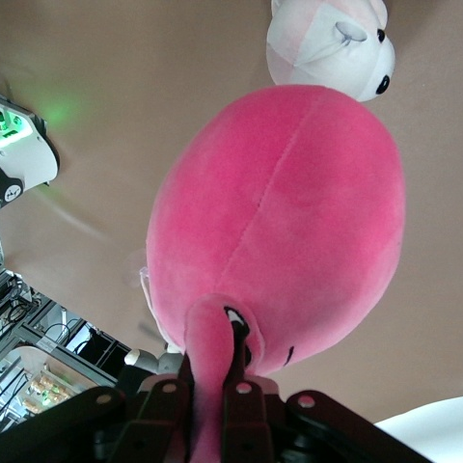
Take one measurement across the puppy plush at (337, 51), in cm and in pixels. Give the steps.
Physical span ≈ 10.5 cm
Edge pixels: (266, 51), (394, 51)
Apparent span = 394 − 266 = 128 px
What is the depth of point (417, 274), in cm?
60.4
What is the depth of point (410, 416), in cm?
87.0
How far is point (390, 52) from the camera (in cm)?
30.6
